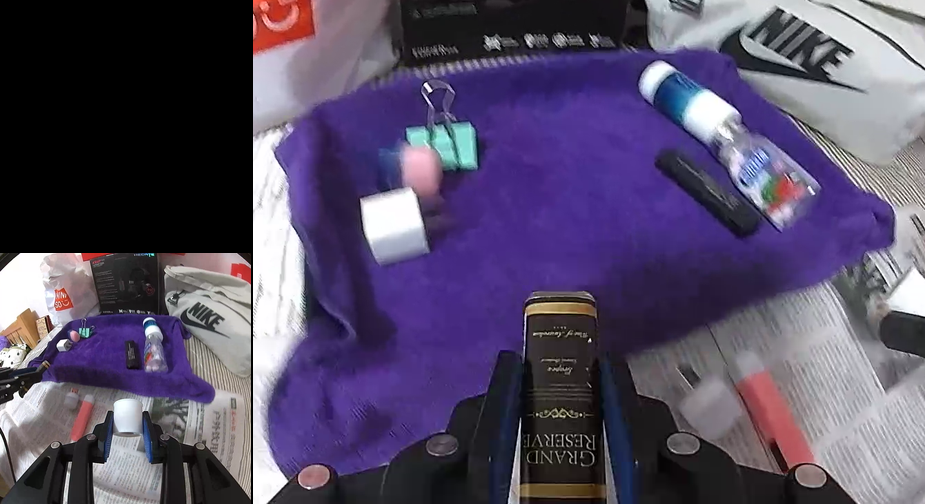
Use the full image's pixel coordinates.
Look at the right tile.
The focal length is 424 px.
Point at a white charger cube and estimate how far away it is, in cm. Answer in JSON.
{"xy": [395, 226], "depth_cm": 19.6}
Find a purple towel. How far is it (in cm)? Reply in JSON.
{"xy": [566, 220], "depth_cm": 23.9}
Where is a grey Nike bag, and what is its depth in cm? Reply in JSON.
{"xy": [808, 26], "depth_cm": 28.5}
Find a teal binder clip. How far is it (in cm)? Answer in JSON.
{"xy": [446, 140], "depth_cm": 24.7}
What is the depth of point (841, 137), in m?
0.330
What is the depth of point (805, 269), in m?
0.213
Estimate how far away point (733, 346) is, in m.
0.203
